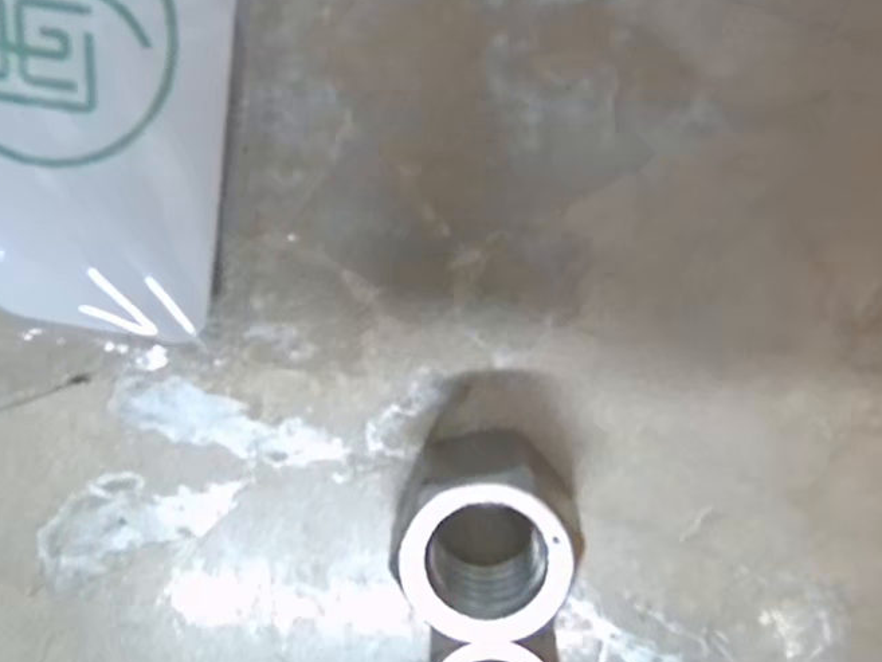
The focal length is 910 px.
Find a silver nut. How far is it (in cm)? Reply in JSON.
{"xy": [487, 505], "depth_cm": 13.3}
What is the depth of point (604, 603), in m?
0.14
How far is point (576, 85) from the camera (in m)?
0.12
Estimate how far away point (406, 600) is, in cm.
13.9
